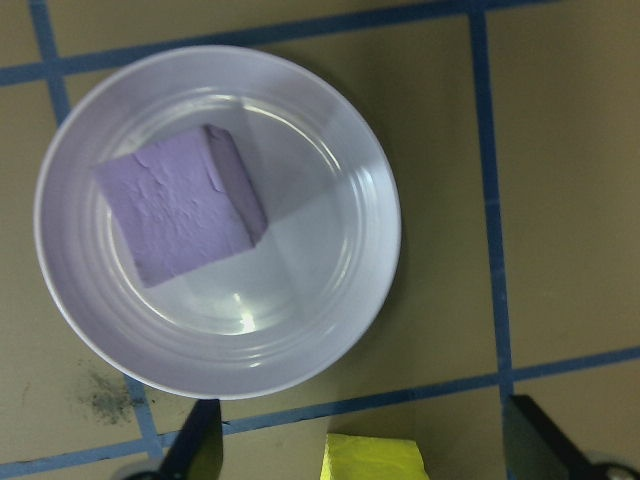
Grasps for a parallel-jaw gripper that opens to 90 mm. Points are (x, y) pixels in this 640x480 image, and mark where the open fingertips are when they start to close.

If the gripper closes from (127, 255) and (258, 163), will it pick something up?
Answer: Yes

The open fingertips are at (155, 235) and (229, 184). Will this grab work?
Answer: No

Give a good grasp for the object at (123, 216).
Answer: [[118, 241], [264, 166]]

